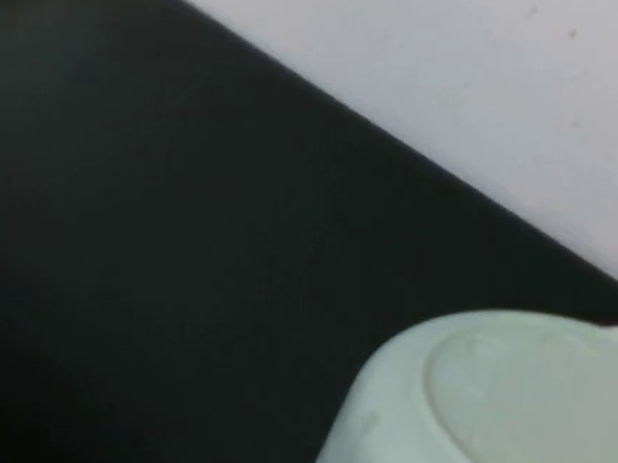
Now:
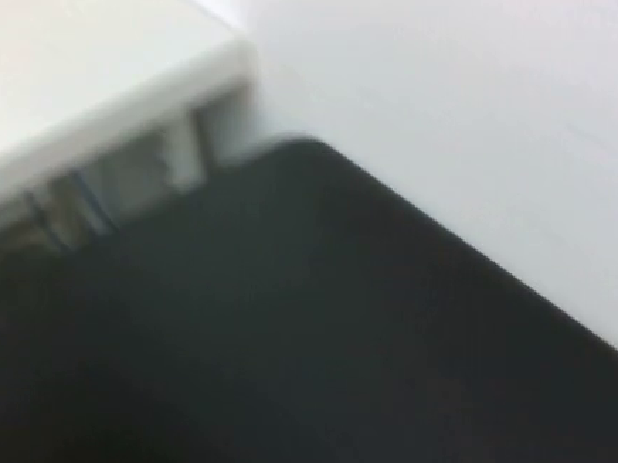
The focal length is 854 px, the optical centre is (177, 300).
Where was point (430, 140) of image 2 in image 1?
out of view
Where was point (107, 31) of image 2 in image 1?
out of view
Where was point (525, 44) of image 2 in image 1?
out of view
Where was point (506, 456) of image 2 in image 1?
[311, 301]
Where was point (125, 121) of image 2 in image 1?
out of view
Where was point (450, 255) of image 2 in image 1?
[256, 72]
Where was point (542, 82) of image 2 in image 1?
out of view
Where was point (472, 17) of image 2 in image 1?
out of view
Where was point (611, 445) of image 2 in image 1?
[438, 280]
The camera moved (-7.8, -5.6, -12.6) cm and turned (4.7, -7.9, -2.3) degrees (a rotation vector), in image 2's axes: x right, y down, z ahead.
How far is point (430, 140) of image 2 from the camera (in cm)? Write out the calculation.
Match in image 1: out of view, so can't triangulate
Depth ≈ 57.0 cm
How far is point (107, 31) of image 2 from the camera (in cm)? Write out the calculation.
Match in image 1: out of view, so can't triangulate
Depth ≈ 84.8 cm
